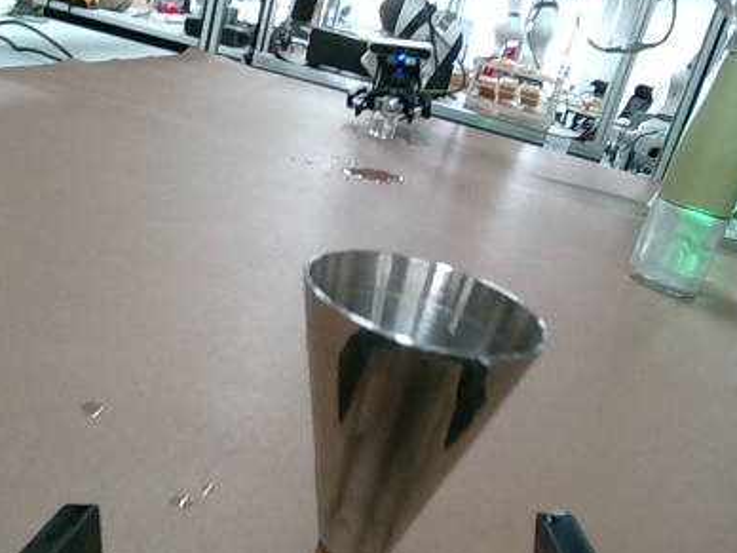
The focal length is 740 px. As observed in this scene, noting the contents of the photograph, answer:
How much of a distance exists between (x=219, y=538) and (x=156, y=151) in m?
0.547

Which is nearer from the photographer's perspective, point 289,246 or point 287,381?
point 287,381

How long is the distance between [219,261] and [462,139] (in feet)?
3.729

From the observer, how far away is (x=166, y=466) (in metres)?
0.261

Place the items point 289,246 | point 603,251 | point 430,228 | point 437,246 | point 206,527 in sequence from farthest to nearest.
point 603,251 > point 430,228 > point 437,246 > point 289,246 > point 206,527

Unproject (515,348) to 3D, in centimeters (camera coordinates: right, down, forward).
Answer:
(2.8, 1.4, 14.1)

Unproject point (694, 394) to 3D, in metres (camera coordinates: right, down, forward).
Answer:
(0.207, 0.075, 0.467)

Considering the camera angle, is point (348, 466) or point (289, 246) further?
point (289, 246)

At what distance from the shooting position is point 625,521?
305 millimetres

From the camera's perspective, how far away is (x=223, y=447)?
0.918 feet

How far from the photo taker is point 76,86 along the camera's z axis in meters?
0.934

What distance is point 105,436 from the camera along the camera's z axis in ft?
0.876

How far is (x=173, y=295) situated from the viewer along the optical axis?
400 millimetres

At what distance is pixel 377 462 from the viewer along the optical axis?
5.25 inches

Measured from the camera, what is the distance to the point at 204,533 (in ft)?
0.767

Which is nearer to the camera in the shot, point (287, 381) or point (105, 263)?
point (287, 381)

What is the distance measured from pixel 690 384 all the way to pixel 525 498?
0.776ft

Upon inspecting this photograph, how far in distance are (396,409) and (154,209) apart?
0.446 meters

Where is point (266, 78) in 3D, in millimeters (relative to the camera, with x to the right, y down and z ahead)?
(-227, -441, 1636)

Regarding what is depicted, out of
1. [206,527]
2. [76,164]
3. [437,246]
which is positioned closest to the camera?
[206,527]

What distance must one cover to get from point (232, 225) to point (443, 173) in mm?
542

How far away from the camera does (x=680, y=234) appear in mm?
703

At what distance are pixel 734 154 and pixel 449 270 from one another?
614mm
